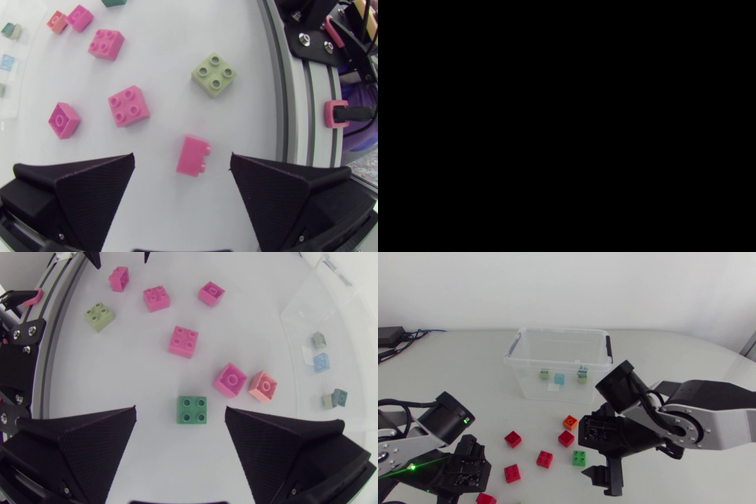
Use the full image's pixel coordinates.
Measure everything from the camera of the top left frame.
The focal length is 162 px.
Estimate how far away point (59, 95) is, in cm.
17.2
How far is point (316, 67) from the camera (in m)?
0.12
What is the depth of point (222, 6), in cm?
16.5
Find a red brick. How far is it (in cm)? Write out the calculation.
Pixel: (194, 155)
Edges: (180, 152), (204, 160)
Apparent size = √((204 - 180)² + (160 - 152)²) = 25 px
True size ≈ 2.1 cm
Depth = focal length × true size / apparent size = 162 × 2.1 / 25 = 13.6 cm
